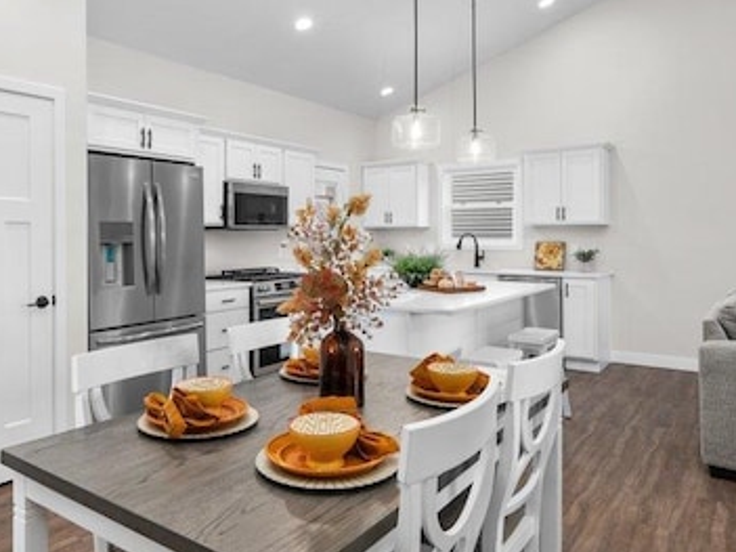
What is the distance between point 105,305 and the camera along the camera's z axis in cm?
351

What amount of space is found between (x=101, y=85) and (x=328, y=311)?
366 cm

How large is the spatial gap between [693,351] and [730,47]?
2812 mm

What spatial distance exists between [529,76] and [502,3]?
1.14 metres

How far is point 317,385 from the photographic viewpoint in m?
2.06

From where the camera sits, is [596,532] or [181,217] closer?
[596,532]

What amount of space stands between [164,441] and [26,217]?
7.34 ft

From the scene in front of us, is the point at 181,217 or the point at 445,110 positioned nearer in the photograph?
the point at 181,217

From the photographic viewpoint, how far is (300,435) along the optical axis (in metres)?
1.33

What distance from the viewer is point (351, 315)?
1.74m

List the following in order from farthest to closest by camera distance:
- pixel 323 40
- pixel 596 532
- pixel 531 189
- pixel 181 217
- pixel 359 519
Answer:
pixel 531 189 → pixel 323 40 → pixel 181 217 → pixel 596 532 → pixel 359 519

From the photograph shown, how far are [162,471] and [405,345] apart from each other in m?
2.24

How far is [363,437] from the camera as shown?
56.0 inches

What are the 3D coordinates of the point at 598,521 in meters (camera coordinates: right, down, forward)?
(1.03, 1.10, 2.93)

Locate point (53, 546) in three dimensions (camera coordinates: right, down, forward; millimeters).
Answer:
(-1316, 1118, 2509)

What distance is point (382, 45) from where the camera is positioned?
582 cm

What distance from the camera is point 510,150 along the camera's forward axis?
6.68 metres

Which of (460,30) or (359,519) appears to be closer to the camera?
(359,519)

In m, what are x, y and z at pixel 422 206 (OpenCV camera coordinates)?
(0.62, -0.84, 7.16)

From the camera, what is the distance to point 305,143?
658 cm

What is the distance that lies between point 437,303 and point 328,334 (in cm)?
172

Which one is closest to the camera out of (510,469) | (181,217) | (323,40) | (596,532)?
(510,469)

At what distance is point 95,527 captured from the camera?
1.27 meters
